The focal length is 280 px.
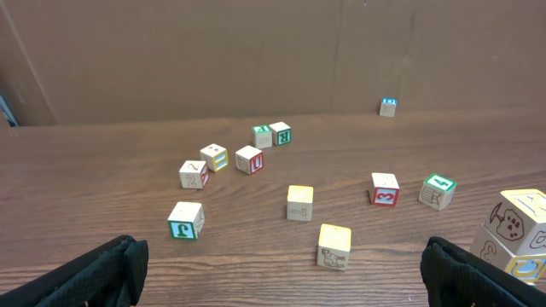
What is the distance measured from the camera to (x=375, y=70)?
1.927 feet

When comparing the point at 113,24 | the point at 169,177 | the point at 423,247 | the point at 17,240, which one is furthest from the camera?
the point at 113,24

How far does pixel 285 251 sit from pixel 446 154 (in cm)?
33.9

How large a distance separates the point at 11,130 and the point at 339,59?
71.8cm

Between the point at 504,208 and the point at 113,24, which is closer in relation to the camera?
the point at 504,208

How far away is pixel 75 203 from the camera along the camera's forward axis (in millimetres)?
375

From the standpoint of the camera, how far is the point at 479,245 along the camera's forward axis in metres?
0.21

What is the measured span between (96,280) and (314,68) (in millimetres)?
571

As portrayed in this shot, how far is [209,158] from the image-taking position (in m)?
0.42

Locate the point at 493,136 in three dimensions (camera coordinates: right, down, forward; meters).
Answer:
(0.413, -0.035, 0.516)

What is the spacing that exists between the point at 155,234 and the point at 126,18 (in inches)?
17.64

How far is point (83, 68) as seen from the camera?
59.1 cm

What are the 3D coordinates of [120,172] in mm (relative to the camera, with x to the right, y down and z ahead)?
(-245, 29, 439)

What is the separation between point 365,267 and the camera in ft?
0.92

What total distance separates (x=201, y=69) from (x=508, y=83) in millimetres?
675

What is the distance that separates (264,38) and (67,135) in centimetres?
44.8

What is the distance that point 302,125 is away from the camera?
57.3 cm

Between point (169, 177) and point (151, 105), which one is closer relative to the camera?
point (169, 177)

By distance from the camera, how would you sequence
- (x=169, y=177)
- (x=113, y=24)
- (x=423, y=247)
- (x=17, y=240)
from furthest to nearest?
(x=113, y=24)
(x=169, y=177)
(x=17, y=240)
(x=423, y=247)

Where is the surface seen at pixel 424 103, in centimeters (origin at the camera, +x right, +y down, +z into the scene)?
(34.1, -11.5, 62.7)

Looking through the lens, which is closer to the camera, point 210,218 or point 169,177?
point 210,218

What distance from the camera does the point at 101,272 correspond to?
0.07 meters

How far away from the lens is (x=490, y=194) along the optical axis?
0.37 metres
